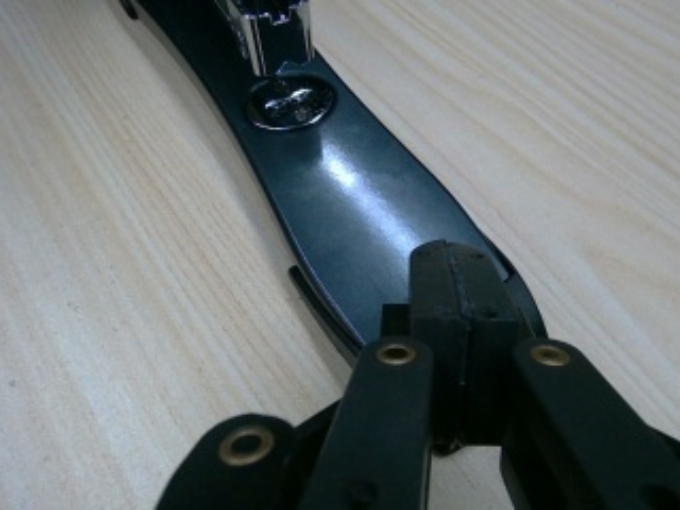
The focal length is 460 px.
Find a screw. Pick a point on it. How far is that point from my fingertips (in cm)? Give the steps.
Where the fingertips would meet: pixel (441, 281), depth ≈ 11.2 cm
Screw: pixel (290, 103), depth ≈ 14.7 cm
Forward = object depth - fingertip depth = 14.7 - 11.2 = 3.5 cm
Right of the fingertips ≈ -4.6 cm
Down from the fingertips ≈ -5.5 cm
Total distance = √(forward² + right² + down²) = √(3.5² + (-4.6)² + (-5.5)²) = 8.0 cm
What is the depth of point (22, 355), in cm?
11.4
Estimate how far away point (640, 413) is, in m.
0.120
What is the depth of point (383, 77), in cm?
17.3
